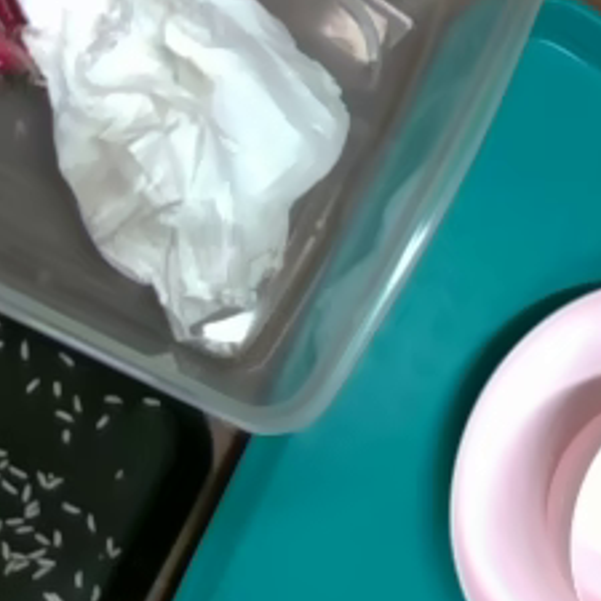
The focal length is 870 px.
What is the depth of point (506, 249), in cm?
37.0
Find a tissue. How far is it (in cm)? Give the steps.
Position in the image: (198, 110)
Edges: (60, 168), (255, 1)
Size in pixels = √((255 − 60)² + (168 − 1)²) = 257 px
True size ≈ 8.7 cm
Depth = focal length × true size ÷ size in pixels = 870 × 8.7 ÷ 257 = 29.5 cm
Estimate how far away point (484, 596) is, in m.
0.359
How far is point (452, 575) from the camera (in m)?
0.370
